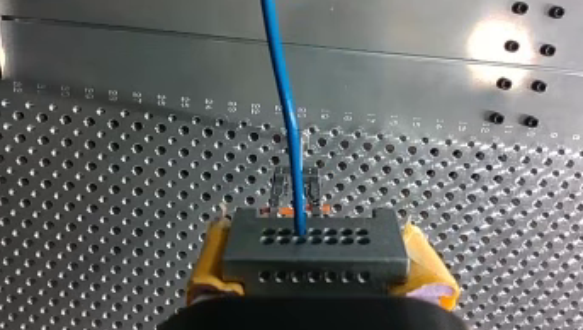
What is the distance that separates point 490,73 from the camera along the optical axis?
0.426 metres

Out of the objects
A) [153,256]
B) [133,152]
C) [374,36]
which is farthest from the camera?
[153,256]

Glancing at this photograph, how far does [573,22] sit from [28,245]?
1.689 ft

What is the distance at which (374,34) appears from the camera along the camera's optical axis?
0.418 m

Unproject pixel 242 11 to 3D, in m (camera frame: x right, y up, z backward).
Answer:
(-0.040, 0.124, -0.415)

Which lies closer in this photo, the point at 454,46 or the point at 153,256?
the point at 454,46

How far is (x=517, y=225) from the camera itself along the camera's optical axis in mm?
466

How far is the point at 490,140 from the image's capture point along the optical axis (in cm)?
44.3

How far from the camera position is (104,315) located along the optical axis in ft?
1.654

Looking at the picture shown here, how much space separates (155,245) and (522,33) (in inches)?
14.55

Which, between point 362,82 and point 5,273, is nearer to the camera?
point 362,82

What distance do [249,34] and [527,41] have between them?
0.751ft

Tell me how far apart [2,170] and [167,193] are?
0.471 ft

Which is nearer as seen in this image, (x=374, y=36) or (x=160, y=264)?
(x=374, y=36)

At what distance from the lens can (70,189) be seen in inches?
18.30

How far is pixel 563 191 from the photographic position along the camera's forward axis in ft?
1.494

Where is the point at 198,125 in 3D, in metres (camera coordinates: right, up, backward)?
(-0.080, 0.034, -0.444)

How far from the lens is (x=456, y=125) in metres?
0.440

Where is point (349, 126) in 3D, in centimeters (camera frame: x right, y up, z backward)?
(5.0, 3.3, -44.2)

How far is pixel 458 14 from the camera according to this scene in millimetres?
412

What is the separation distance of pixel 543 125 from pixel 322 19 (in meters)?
0.211

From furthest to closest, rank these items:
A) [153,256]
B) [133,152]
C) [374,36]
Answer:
[153,256]
[133,152]
[374,36]

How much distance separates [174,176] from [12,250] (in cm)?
17.0
